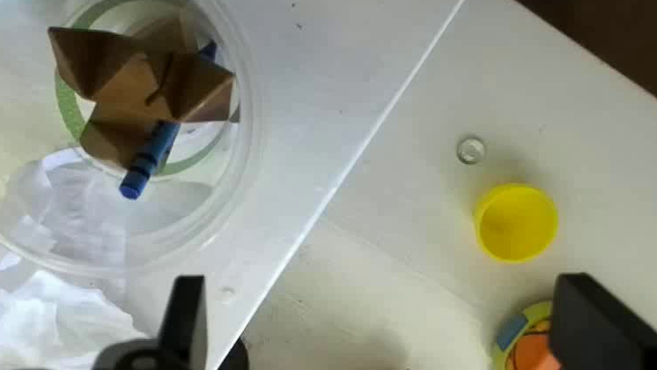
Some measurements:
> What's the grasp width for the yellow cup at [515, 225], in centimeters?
6.3 cm
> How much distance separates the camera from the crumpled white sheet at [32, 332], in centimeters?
31.2 cm
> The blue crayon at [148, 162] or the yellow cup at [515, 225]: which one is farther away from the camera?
The yellow cup
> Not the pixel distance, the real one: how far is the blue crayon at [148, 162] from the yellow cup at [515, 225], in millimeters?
373 mm
